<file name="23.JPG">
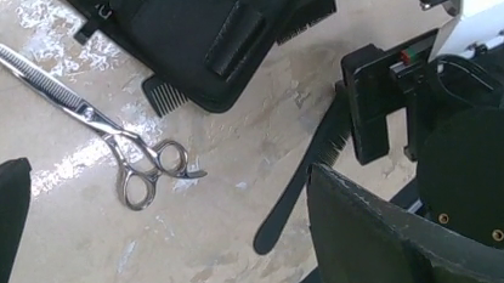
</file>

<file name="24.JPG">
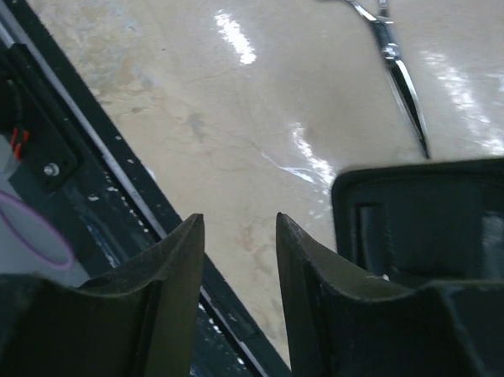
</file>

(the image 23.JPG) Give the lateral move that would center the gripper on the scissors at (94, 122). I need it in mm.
Left by 55 millimetres
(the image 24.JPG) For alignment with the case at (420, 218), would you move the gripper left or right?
Right
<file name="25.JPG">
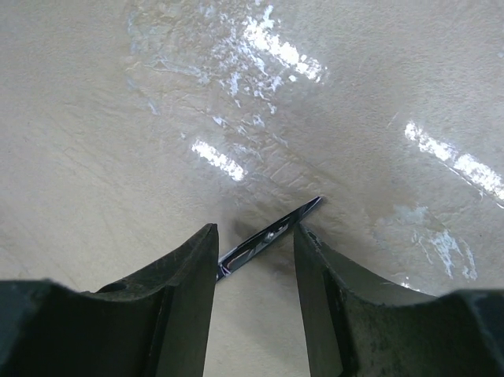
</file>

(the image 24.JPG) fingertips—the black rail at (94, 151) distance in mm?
227 millimetres
